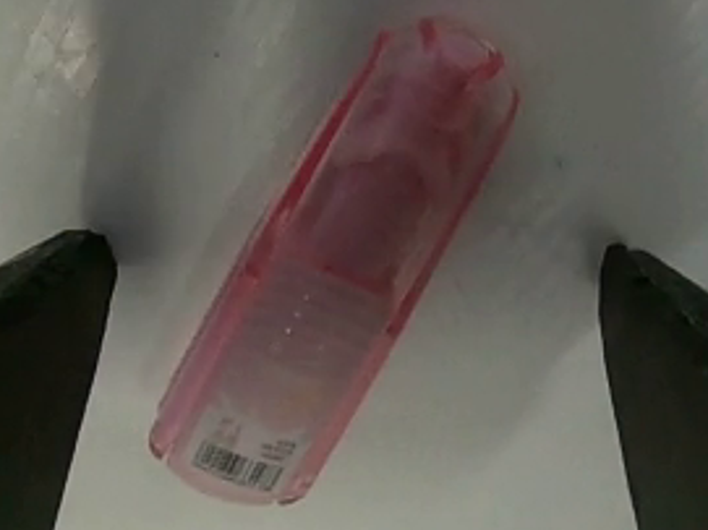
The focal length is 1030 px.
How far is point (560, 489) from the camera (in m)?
0.17
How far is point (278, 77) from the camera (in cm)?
13.5
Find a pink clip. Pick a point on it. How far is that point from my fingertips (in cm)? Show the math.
Where the fingertips would meet: pixel (347, 265), depth ≈ 14.9 cm
Pink clip: pixel (338, 288), depth ≈ 14.3 cm
Ahead = object depth - fingertip depth = 14.3 - 14.9 = -0.6 cm
Right of the fingertips ≈ -0.1 cm
Down from the fingertips ≈ 0.2 cm
Total distance = √(ahead² + right² + down²) = √((-0.6)² + (-0.1)² + 0.2²) = 0.6 cm
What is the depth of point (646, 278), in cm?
12.6
